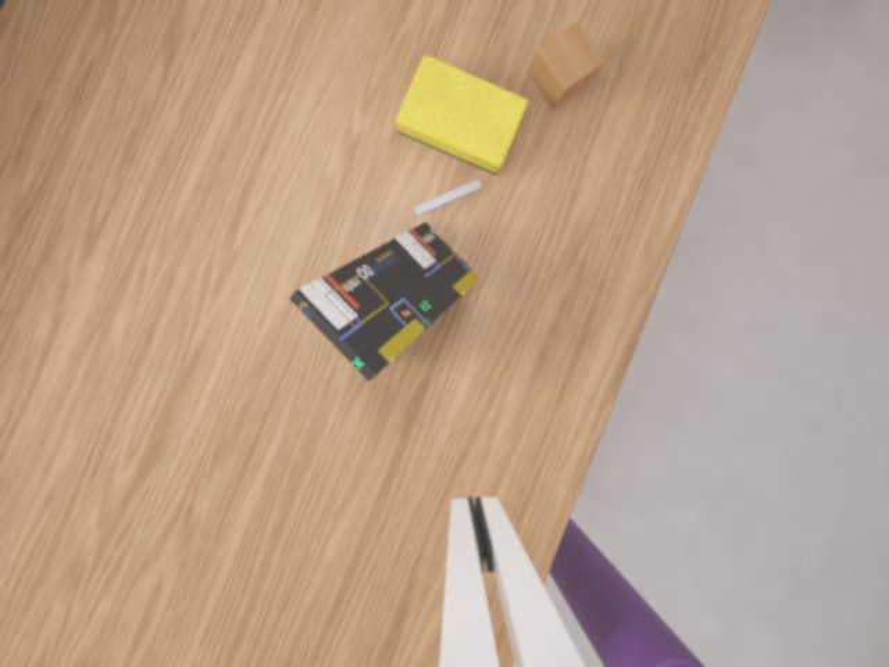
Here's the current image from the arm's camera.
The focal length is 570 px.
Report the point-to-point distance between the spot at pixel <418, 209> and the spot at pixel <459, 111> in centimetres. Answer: 10 cm
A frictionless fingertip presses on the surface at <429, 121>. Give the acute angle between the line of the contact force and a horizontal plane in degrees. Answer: 90°
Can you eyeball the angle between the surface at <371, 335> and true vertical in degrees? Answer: 36°
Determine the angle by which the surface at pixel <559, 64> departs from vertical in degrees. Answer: 89°
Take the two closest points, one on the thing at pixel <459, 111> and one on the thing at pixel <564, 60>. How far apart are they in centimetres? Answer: 3 cm
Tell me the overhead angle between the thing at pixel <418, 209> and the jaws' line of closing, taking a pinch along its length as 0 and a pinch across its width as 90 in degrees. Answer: 22°
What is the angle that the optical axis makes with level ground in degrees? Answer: 87°
